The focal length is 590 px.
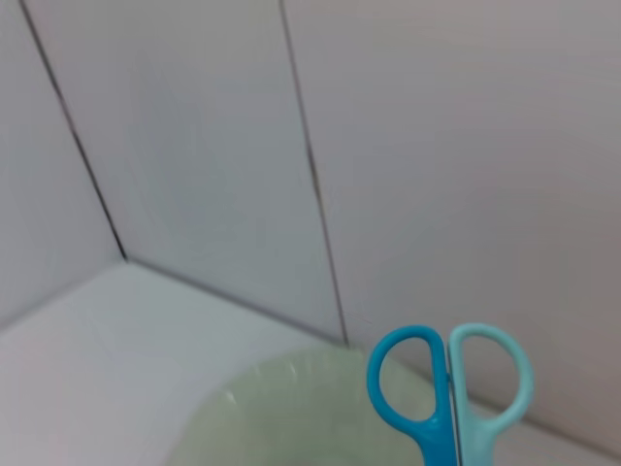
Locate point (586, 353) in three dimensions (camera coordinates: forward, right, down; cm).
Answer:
(41.3, 18.8, 8.3)

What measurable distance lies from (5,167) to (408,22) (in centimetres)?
53.1

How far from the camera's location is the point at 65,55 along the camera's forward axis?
66.4 cm

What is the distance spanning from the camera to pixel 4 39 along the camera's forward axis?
0.66 m

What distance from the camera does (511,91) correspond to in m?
0.35

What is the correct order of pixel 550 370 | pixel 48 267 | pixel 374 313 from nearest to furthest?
1. pixel 550 370
2. pixel 374 313
3. pixel 48 267

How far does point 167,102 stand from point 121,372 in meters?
0.30

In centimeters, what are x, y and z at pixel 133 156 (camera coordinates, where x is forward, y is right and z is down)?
(68.5, -21.3, -9.0)

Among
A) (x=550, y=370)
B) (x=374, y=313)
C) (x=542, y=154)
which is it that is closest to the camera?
(x=542, y=154)

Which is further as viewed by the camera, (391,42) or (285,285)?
(285,285)

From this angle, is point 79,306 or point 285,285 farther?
point 79,306

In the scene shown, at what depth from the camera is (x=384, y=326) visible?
21.42 inches

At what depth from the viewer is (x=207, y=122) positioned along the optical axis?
1.844ft

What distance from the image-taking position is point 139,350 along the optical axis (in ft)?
2.23

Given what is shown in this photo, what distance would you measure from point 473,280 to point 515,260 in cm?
4.2

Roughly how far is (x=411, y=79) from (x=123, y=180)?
45.1cm

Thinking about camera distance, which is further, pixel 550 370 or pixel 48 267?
pixel 48 267

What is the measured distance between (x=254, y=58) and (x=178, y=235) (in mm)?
297

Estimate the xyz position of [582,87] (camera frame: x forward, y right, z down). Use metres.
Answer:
(0.327, 0.146, -0.081)

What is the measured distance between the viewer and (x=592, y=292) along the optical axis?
38.6 cm

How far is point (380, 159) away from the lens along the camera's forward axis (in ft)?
1.46

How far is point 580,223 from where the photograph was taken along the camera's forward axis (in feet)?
1.21

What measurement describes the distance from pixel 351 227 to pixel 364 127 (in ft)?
0.32
